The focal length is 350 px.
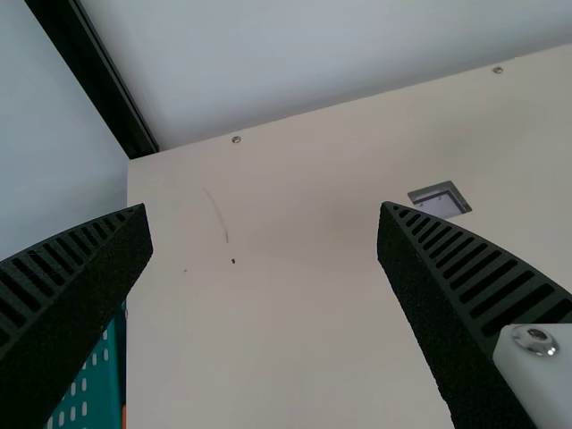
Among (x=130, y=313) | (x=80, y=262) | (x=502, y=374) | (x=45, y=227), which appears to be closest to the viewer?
(x=502, y=374)

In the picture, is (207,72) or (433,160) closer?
(433,160)

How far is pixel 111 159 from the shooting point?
57.4 centimetres

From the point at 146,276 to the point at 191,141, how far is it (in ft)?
0.849

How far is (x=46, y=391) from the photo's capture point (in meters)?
0.076

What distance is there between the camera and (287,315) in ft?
1.194

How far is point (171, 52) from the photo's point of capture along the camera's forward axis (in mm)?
467

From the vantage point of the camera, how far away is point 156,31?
443mm

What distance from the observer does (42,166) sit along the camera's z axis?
1.807 feet

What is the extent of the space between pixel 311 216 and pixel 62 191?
45.2cm

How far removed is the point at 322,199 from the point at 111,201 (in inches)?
16.40

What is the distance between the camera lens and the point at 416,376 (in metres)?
0.318

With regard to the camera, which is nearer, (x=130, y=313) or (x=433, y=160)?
(x=130, y=313)

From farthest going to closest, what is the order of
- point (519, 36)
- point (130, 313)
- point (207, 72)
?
point (519, 36)
point (207, 72)
point (130, 313)

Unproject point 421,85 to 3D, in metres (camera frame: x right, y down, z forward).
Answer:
(0.216, -0.197, 0.554)

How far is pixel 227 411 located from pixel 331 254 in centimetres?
18.9

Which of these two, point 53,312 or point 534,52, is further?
point 534,52

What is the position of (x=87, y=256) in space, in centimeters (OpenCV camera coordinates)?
(-5.4, 1.3, 9.4)

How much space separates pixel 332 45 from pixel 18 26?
400 millimetres

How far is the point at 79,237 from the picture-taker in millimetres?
101

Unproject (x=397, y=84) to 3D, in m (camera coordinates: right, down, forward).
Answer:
(0.191, -0.214, 0.596)

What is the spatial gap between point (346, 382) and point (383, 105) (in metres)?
0.396

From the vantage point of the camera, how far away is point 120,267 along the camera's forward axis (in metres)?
0.108
